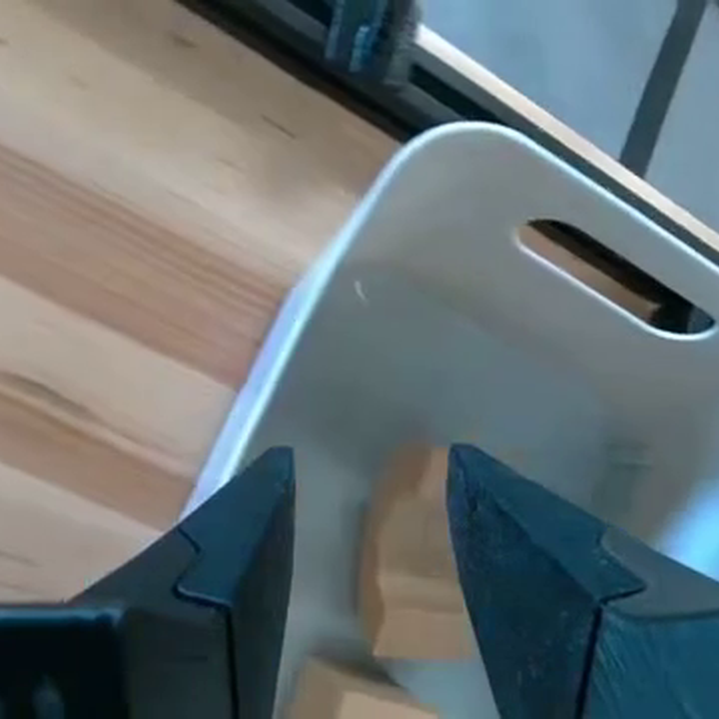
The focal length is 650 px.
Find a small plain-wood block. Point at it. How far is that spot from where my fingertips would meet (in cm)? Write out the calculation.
Where the fingertips would meet: pixel (379, 472), depth ~ 10.9 cm
Small plain-wood block: pixel (412, 608), depth ~ 16.7 cm
Ahead = object depth - fingertip depth = 16.7 - 10.9 = 5.8 cm
Right of the fingertips ~ 1.4 cm
Down from the fingertips ~ 4.5 cm
Total distance = sqrt(ahead**2 + right**2 + down**2) = sqrt(5.8**2 + 1.4**2 + 4.5**2) = 7.5 cm
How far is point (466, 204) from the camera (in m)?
0.15
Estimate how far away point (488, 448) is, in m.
0.21
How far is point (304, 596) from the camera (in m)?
0.19
